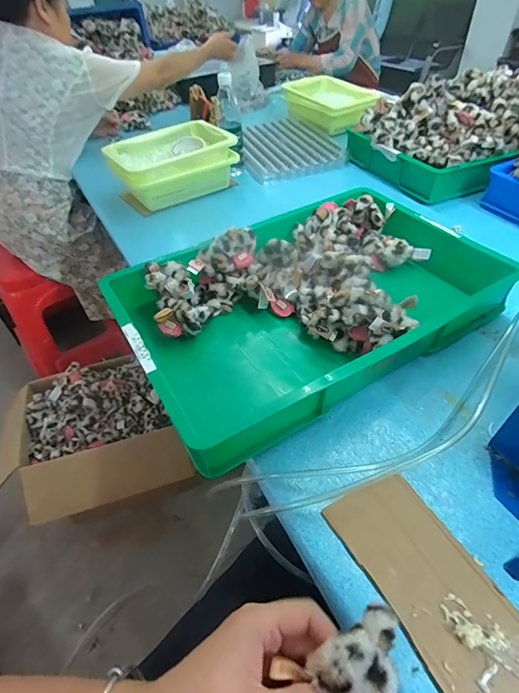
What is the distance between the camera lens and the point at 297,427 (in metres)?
0.49

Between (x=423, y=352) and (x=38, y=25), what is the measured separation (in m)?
1.36

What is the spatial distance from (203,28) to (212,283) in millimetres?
2313

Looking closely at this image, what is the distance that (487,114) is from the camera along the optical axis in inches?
34.83

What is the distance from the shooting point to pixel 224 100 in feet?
3.21

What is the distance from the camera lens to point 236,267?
63.5cm

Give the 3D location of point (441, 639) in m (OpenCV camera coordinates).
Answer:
(0.161, 0.258, 0.337)

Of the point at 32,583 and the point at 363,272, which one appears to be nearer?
the point at 363,272

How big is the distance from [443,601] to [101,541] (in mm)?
1034

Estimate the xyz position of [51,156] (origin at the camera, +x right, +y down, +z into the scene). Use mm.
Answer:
(-615, -562, 1136)

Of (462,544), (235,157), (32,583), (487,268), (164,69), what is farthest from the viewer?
(164,69)

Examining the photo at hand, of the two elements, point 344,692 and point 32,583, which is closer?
point 344,692

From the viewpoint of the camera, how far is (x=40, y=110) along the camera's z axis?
1.06m

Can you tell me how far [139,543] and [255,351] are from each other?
2.762 feet

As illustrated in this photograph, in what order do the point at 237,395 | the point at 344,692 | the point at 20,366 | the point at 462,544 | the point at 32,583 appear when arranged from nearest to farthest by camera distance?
the point at 344,692
the point at 462,544
the point at 237,395
the point at 32,583
the point at 20,366

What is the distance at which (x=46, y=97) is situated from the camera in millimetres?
1066

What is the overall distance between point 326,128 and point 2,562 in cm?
163.9

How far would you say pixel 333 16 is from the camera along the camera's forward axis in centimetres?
185.8

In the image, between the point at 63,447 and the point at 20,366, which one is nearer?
the point at 63,447

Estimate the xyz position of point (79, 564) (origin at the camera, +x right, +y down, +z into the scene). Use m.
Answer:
(-0.502, 0.609, 1.069)

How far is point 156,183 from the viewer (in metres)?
0.88

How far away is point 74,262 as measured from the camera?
124.0cm

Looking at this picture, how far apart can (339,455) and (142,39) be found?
1.77 m
